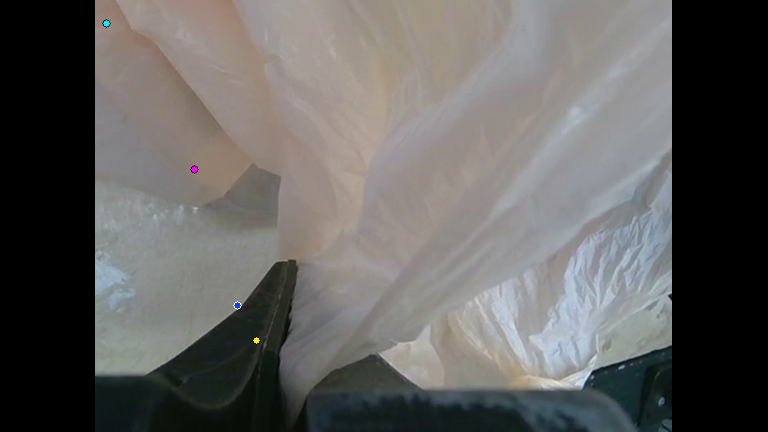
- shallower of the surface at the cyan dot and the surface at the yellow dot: the surface at the yellow dot
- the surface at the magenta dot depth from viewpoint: 24.6 cm
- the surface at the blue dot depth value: 28.6 cm
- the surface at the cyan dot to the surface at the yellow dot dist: 17.3 cm
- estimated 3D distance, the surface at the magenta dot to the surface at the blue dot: 8.2 cm
